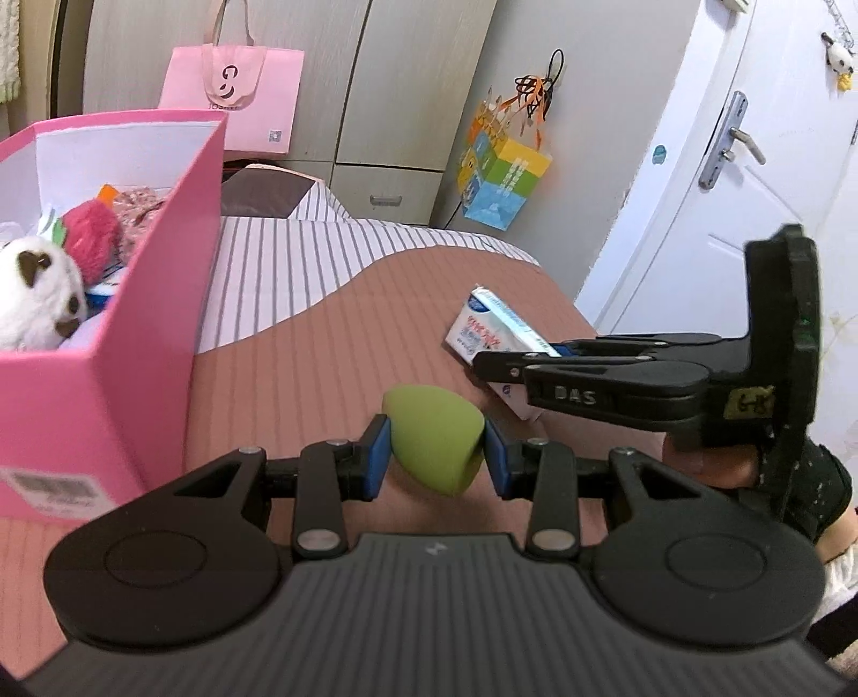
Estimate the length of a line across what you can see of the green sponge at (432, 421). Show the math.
True size ≈ 4.0 cm
Edges: (429, 488), (435, 386)
Size in the image = √((435 − 429)² + (488 − 386)²) = 102 px
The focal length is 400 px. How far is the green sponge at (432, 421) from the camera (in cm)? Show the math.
Distance from the camera = focal length × true size ÷ size in the image = 400 × 4.0 ÷ 102 = 15.7 cm
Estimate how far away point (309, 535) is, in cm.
6.1
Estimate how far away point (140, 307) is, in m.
0.105
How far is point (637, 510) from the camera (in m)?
0.065
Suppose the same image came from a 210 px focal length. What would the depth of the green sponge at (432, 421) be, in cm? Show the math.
Distance from the camera = focal length × true size ÷ size in the image = 210 × 4.0 ÷ 102 = 8.2 cm
